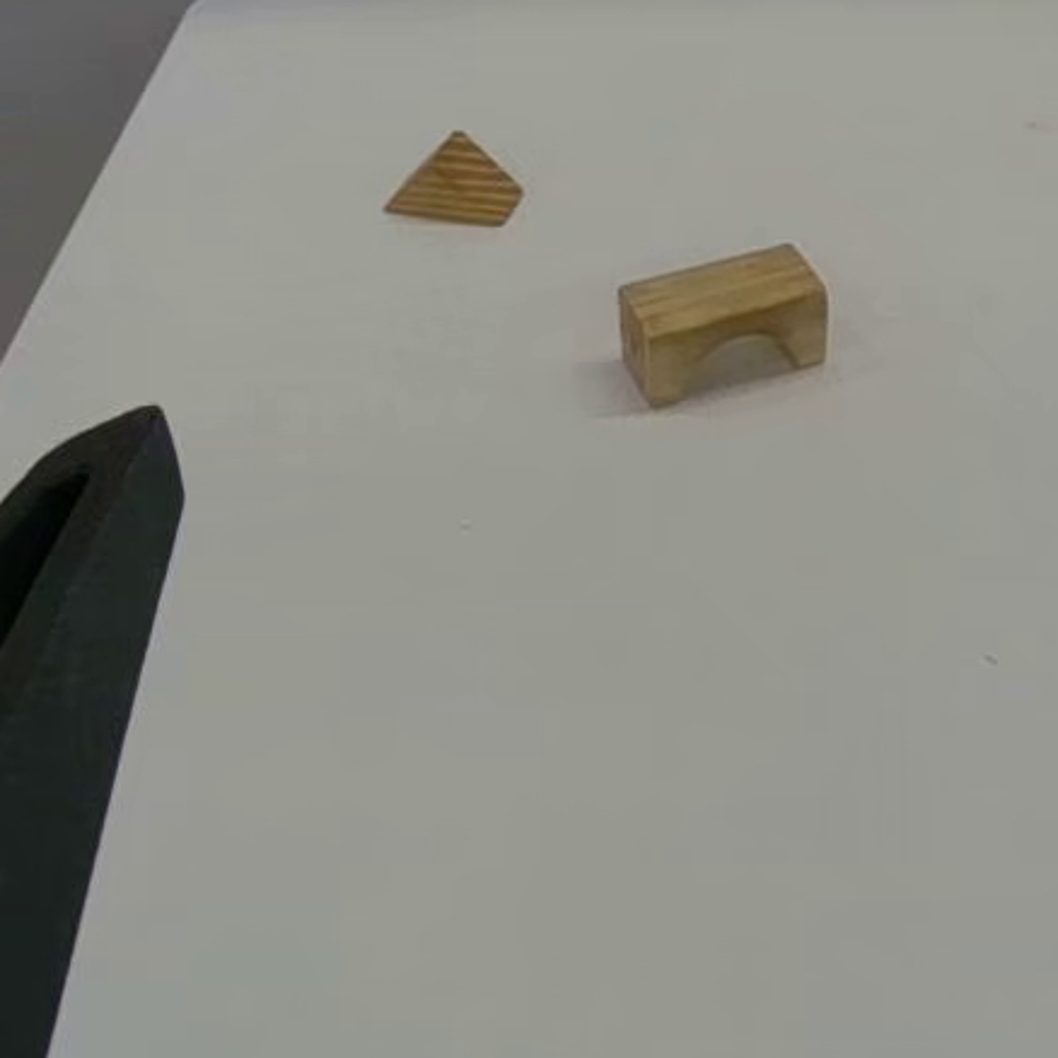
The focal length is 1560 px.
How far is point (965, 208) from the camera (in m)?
0.565
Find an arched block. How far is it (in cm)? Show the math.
Location: (725, 327)
Edges: (624, 350), (828, 299)
Span in pixels = sqrt((828 - 624)**2 + (350 - 299)**2) = 210 px
True span ~ 6.5 cm
Distance = focal length * true span / span in pixels = 1560 * 6.5 / 210 = 48.3 cm
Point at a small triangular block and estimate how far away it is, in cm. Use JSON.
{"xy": [452, 182], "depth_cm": 58.7}
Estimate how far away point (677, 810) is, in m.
0.382
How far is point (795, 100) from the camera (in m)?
0.627
